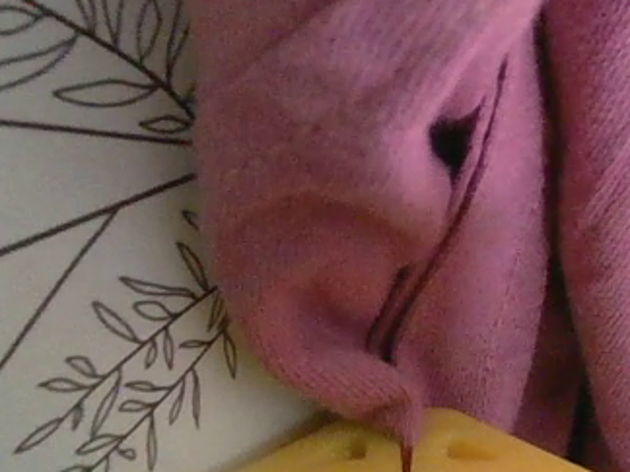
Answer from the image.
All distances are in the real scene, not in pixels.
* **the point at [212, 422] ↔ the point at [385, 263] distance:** 0.024 m
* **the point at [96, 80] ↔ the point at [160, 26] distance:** 0.007 m
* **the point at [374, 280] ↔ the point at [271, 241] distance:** 0.012 m
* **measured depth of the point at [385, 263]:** 0.070 m
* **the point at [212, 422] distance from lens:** 0.077 m
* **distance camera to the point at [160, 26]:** 0.061 m
